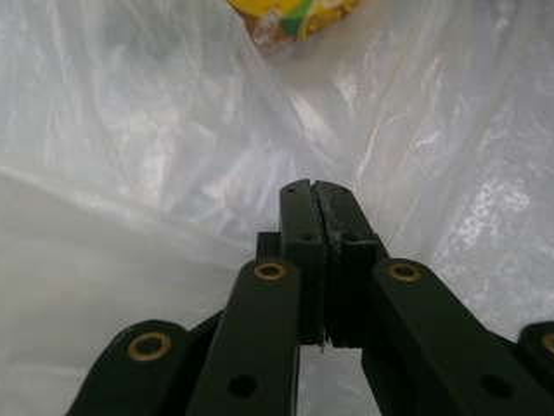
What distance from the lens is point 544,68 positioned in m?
0.174

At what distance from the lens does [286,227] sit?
0.265ft

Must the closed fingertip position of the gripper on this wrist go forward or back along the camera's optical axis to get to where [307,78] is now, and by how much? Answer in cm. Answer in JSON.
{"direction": "forward", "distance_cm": 3.7}

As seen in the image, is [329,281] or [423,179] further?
[423,179]

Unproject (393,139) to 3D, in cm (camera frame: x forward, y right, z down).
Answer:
(12.4, 3.9, -2.3)

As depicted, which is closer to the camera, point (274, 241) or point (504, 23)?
point (274, 241)

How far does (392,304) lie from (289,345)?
0.76 inches

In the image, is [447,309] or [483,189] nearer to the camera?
[447,309]

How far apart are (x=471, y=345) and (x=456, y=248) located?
0.064 m

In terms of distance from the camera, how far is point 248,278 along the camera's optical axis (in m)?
0.069

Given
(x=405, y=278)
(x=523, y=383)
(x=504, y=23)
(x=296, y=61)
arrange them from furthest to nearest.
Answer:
1. (x=504, y=23)
2. (x=296, y=61)
3. (x=405, y=278)
4. (x=523, y=383)

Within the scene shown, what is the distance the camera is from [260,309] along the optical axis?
62 mm

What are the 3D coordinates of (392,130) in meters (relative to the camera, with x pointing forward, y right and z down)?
(0.125, 0.038, -0.026)

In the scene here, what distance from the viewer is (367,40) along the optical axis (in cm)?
15.6

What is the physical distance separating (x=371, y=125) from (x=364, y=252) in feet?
0.210

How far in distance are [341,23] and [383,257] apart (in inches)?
4.48

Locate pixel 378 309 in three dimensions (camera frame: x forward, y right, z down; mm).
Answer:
(68, 18, 18)

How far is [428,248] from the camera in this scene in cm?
11.1

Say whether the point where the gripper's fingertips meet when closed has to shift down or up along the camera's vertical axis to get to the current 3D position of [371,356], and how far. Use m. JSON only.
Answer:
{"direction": "down", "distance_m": 0.028}

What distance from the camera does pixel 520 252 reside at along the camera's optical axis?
0.117 meters

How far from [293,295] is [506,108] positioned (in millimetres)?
132

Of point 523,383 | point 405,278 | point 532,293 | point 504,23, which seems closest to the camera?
point 523,383

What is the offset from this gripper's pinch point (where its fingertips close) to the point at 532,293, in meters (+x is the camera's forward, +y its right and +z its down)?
(0.001, 0.067, 0.024)

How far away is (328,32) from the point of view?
0.151 m

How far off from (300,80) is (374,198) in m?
0.061

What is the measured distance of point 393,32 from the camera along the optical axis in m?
0.159

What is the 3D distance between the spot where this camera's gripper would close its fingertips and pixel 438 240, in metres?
0.040
